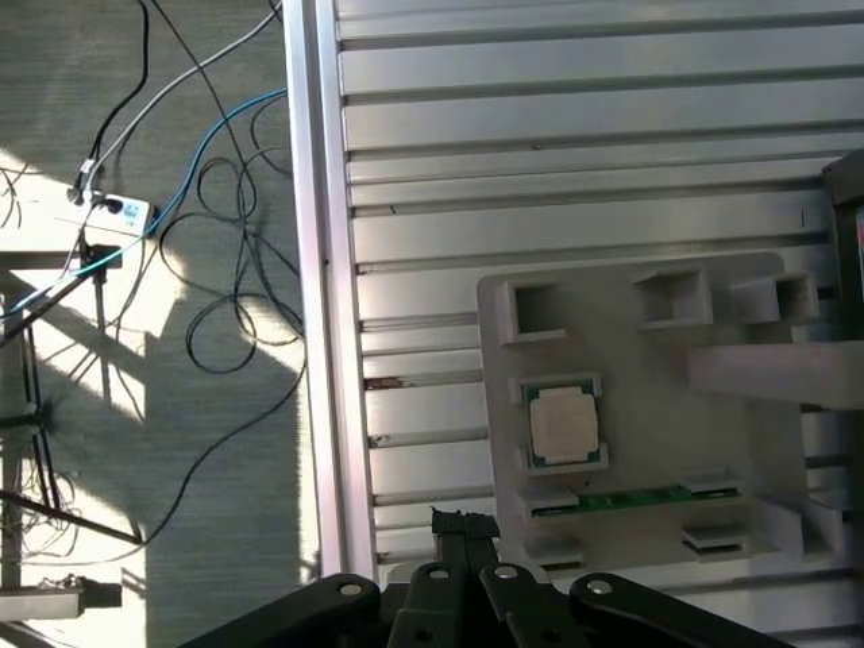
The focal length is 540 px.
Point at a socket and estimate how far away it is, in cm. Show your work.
Location: (130, 219)
Edges: (68, 203), (148, 220)
Size in the image = sqrt((148 - 68)^2 + (220 - 203)^2) = 82 px
Physical size: about 17.9 cm
Depth = focal length * physical size / size in the image = 540 * 17.9 / 82 = 117.9 cm
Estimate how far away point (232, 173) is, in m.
1.19
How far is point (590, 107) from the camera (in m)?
0.38
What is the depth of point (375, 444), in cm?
36.7
